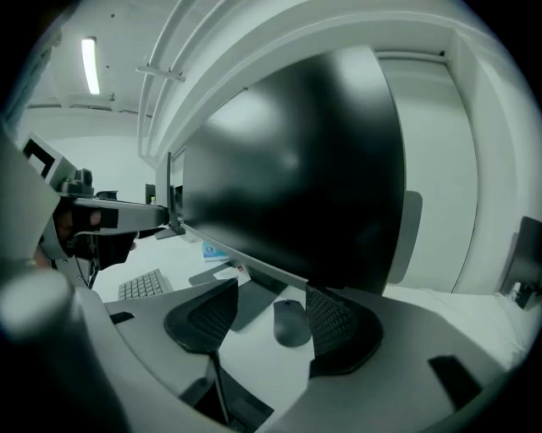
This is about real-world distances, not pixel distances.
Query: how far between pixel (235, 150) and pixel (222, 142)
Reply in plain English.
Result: ~0.052 m
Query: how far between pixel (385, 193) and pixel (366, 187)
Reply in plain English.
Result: ~0.017 m
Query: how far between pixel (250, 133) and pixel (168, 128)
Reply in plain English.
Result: ~1.915 m
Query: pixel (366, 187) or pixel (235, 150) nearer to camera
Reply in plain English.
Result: Pixel (366, 187), I think.
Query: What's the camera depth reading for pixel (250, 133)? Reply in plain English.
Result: 0.167 m or so.
